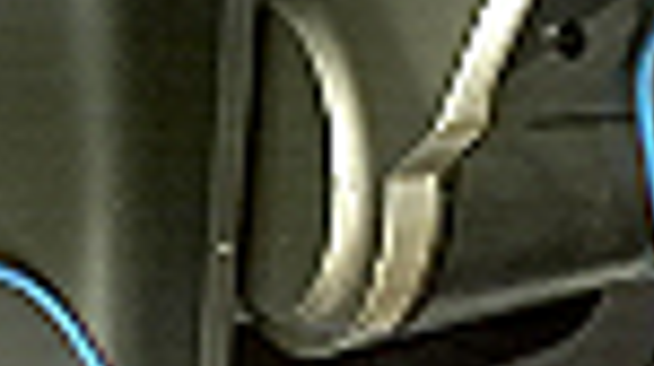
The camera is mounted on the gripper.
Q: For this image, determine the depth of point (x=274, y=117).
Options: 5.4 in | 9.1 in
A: 9.1 in
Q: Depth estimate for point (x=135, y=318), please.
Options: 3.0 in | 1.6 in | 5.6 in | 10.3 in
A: 10.3 in
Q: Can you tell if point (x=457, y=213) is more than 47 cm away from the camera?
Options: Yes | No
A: No
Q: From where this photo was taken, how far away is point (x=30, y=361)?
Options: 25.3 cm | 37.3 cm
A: 25.3 cm
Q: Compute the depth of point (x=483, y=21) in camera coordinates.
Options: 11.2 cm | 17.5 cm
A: 17.5 cm
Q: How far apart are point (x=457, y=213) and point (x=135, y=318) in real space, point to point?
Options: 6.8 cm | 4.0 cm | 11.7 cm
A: 11.7 cm
